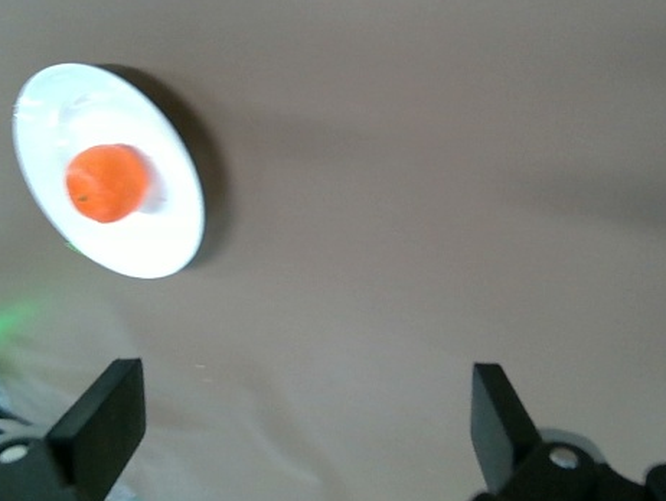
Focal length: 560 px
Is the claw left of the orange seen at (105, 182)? no
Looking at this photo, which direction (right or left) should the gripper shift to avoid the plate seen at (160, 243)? right
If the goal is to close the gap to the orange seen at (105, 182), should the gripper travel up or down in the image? up
